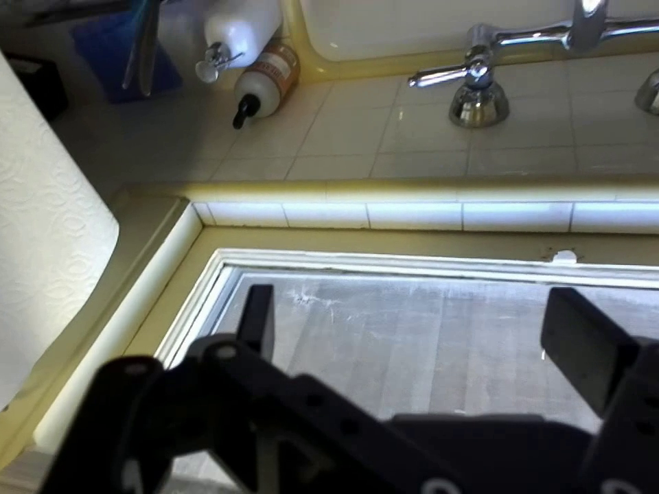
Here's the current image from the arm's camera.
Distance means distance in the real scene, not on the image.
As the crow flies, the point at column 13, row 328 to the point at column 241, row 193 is 12.9 in.
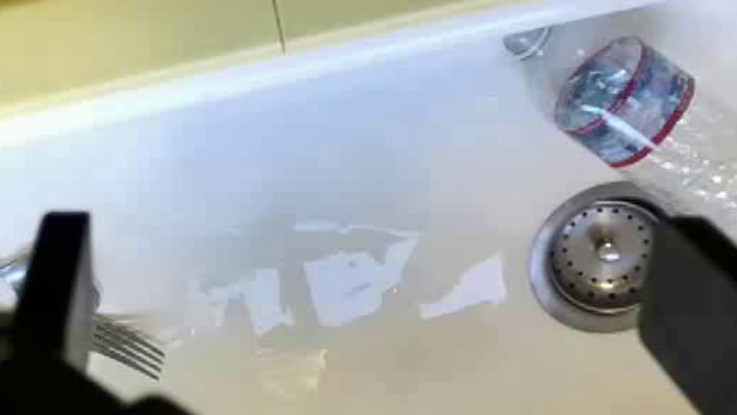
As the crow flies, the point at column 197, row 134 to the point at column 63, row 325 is 20.3 in.
